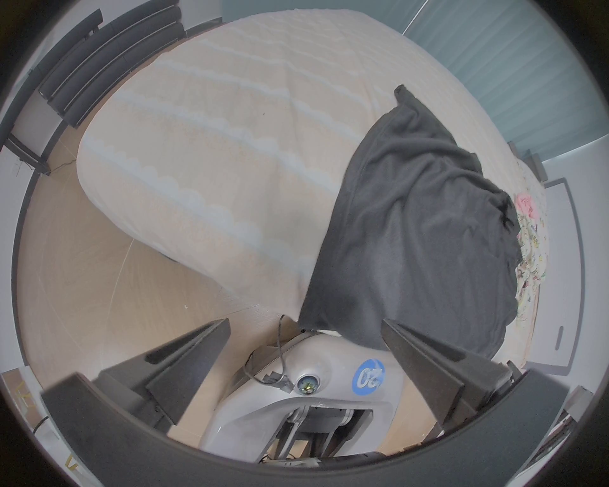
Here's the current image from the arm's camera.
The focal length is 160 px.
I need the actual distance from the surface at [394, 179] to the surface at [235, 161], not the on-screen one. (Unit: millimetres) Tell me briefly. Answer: roughly 161mm
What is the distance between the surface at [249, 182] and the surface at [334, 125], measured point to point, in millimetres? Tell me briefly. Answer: About 118mm, straight-line.
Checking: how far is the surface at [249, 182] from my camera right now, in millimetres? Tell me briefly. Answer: Close to 131mm.
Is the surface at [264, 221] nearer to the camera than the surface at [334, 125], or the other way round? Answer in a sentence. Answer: I'd say the surface at [264, 221].
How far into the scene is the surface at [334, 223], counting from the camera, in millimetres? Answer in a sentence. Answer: Its depth is about 142mm.
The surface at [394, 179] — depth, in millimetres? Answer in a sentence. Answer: I'd estimate 158mm.
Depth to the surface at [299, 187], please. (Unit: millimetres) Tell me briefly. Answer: 141mm from the camera.
